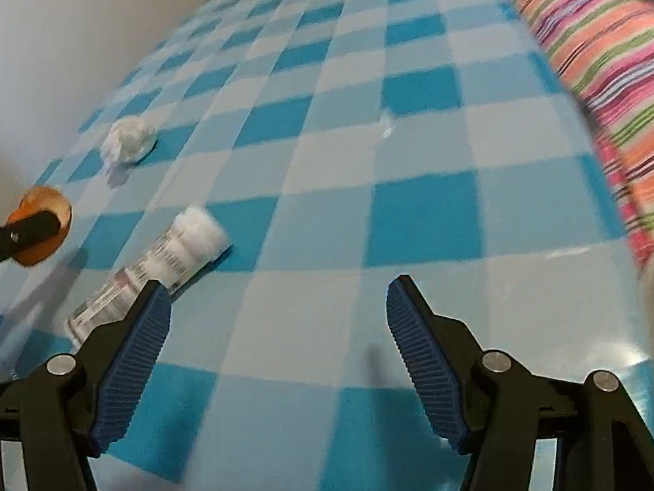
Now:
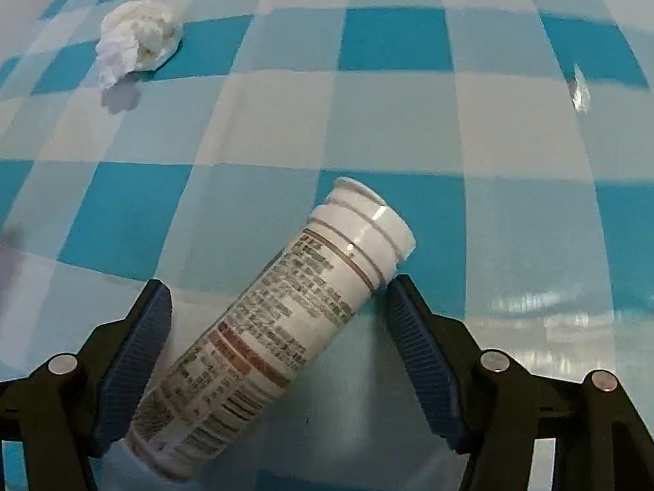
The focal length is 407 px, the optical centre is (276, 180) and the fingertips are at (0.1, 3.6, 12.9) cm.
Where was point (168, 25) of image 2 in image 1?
[143, 133]
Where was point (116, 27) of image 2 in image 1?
[109, 136]
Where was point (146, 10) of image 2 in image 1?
[129, 123]
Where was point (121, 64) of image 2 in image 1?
[111, 157]
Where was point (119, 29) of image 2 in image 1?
[111, 136]
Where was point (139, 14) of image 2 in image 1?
[123, 126]
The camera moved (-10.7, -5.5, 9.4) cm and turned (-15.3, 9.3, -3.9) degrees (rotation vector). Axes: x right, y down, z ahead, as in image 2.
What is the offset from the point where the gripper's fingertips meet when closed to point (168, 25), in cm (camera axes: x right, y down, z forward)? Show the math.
In image 1: (143, 133)
Lens distortion: large, but it has little effect on this depth
Without the rotation = (143, 133) rotated by (15.3, -9.3, 3.9) degrees = (59, -5)
Disparity in x = 59 - 168 = -109 px
Pixels from centre = 59 - 276 = -217 px
Depth = (focal length * move right - pixels from centre * move ahead) / disparity = (407 * (-10.7) - (-217) * 9.4) / (-109) = (-4354.9 - (-2039.8)) / (-109) = -2315.1 / (-109) = 21.2 cm
Right of the camera ≈ -6.1 cm
Down from the camera ≈ -8.7 cm
Offset = (right, down, depth) - fingertips = (-6.1, -8.7, 21.2) - (0.1, 3.6, 12.9) = (-6.2, -12.3, 8.3) cm
Is that point where the fingertips would close? no
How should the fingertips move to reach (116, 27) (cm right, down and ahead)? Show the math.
In image 1: (109, 136)
Lens distortion: large, but it has little effect on this depth
Without the rotation = (109, 136) rotated by (15.3, -9.3, 3.9) degrees = (16, -6)
Disparity in x = 16 - 116 = -100 px
Pixels from centre = 16 - 276 = -260 px
Depth = (focal length * move right - pixels from centre * move ahead) / disparity = (407 * (-10.7) - (-260) * 9.4) / (-100) = (-4354.9 - (-2444)) / (-100) = -1910.9 / (-100) = 19.1 cm
Right of the camera ≈ -8.4 cm
Down from the camera ≈ -8.0 cm
Offset = (right, down, depth) - fingertips = (-8.4, -8.0, 19.1) - (0.1, 3.6, 12.9) = (-8.5, -11.6, 6.2) cm
Is that point where the fingertips would close? no
